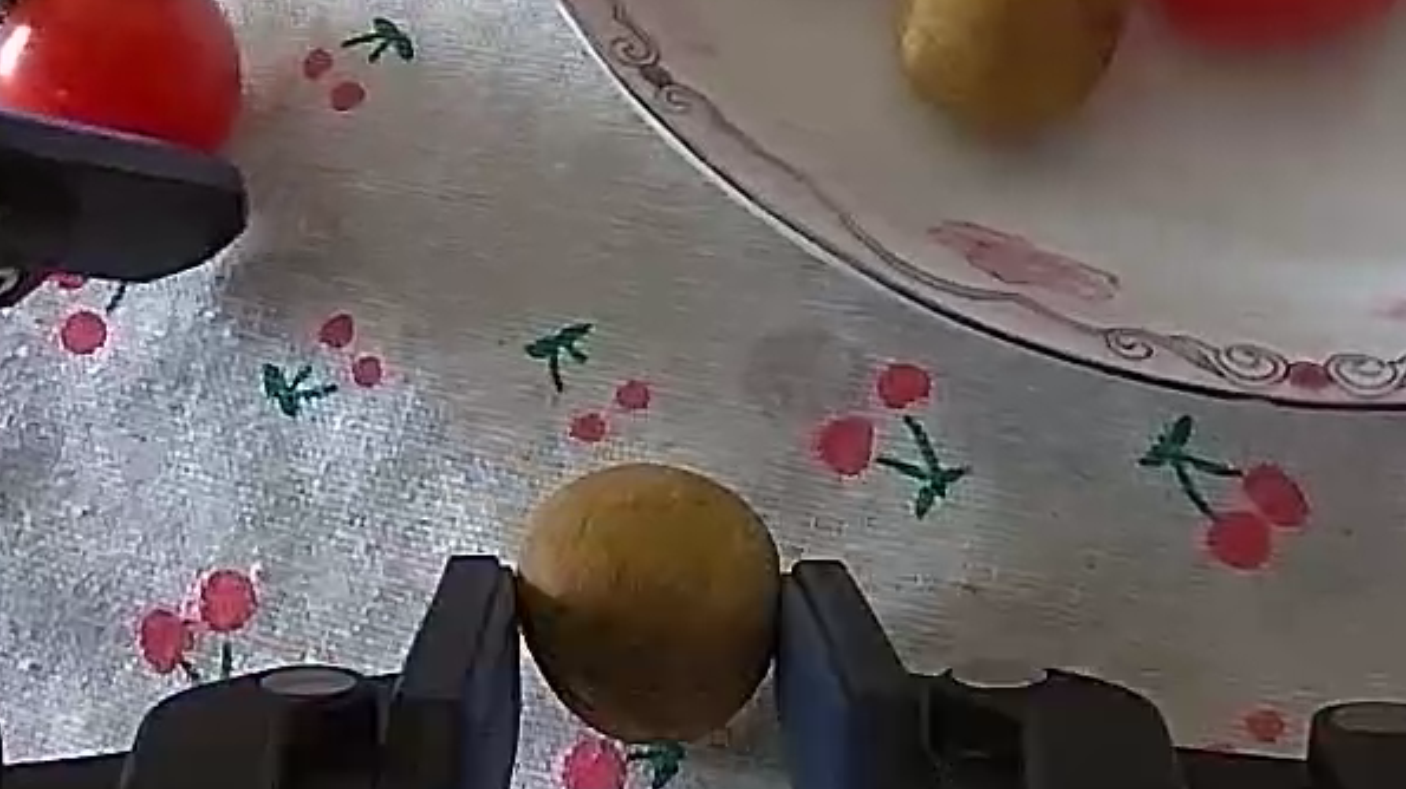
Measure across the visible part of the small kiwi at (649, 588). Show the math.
Actual span ~ 2.4 cm
Endpoints: (649, 464), (649, 745)
Apparent span = 745 - 464 = 281 px
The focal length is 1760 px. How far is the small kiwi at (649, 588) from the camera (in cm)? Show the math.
Depth = focal length * actual span / apparent span = 1760 * 2.4 / 281 = 15.0 cm
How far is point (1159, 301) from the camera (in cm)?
15.8
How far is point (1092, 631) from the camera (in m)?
0.166
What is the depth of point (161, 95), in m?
0.181
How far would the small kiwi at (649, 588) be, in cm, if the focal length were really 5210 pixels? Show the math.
Depth = focal length * actual span / apparent span = 5210 * 2.4 / 281 = 44.5 cm
